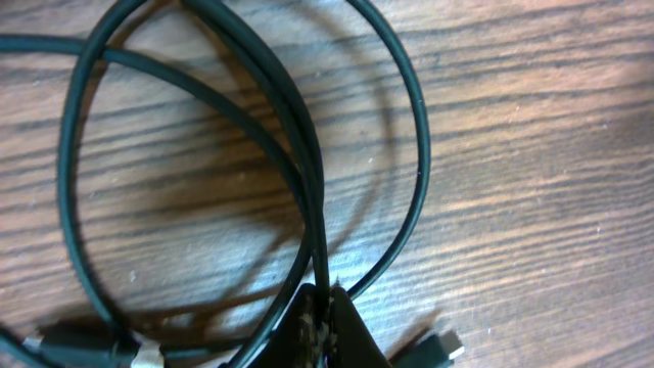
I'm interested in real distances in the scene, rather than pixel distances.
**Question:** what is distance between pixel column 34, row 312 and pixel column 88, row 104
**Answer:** Pixel column 34, row 312 and pixel column 88, row 104 are 0.070 m apart.

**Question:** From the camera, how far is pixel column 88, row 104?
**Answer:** The distance between the lens and pixel column 88, row 104 is 0.089 m.

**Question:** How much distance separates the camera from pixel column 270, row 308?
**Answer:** The scene depth at pixel column 270, row 308 is 0.115 m.

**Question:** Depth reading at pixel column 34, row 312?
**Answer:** From the look of it, pixel column 34, row 312 is 0.105 m from the camera.

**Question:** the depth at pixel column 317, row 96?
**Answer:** Pixel column 317, row 96 sits 0.099 m from the camera.

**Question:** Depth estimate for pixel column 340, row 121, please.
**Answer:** The camera sees pixel column 340, row 121 at a depth of 0.102 m.

